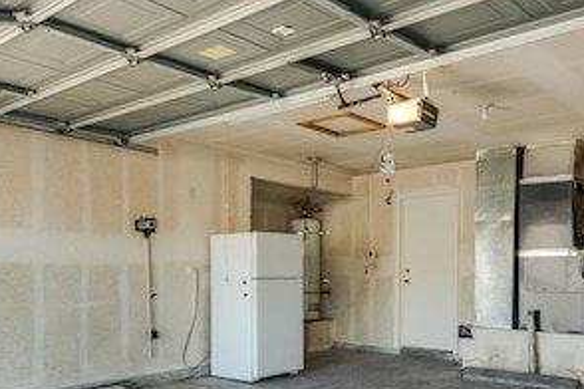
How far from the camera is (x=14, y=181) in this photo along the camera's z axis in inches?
196

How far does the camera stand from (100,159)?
5.59 metres

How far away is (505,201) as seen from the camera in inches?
233

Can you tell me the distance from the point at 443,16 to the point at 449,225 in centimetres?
463

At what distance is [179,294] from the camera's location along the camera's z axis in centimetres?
600

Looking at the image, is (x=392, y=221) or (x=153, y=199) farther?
(x=392, y=221)

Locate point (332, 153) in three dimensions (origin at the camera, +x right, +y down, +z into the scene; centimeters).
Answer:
(51, -44, 676)

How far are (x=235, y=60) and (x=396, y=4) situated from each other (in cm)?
119

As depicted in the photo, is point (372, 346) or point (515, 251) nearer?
point (515, 251)

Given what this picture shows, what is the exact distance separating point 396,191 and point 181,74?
179 inches

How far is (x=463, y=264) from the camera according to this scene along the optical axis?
22.9 feet

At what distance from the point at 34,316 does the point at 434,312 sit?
15.6ft

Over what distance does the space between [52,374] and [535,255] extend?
4815mm

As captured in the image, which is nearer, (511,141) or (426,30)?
(426,30)

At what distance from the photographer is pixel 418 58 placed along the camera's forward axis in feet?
11.2

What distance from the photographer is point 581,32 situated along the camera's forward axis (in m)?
3.30

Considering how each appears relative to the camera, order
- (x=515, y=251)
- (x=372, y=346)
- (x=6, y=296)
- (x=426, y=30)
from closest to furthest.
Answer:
(x=426, y=30) < (x=6, y=296) < (x=515, y=251) < (x=372, y=346)

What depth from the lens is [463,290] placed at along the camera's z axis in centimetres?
694

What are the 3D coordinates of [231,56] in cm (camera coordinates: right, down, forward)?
(-35, -81, 362)

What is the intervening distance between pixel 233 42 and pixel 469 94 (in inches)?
79.4

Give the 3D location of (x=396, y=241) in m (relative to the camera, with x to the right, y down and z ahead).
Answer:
(1.48, 0.68, 7.69)

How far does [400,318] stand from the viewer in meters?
7.54

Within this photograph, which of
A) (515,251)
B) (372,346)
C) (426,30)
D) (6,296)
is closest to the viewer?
(426,30)
